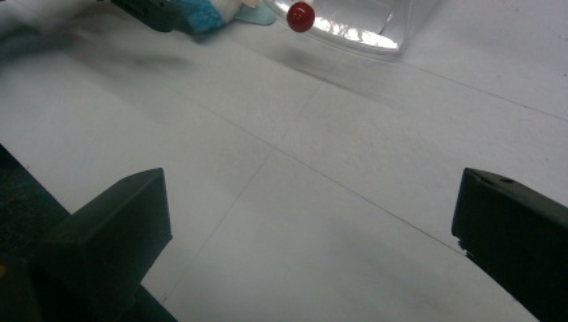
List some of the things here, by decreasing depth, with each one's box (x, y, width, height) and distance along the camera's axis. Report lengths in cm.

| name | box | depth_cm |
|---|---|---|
| clear plastic container | [265, 0, 150, 54] | 20.8 |
| red ball | [287, 1, 28, 31] | 17.5 |

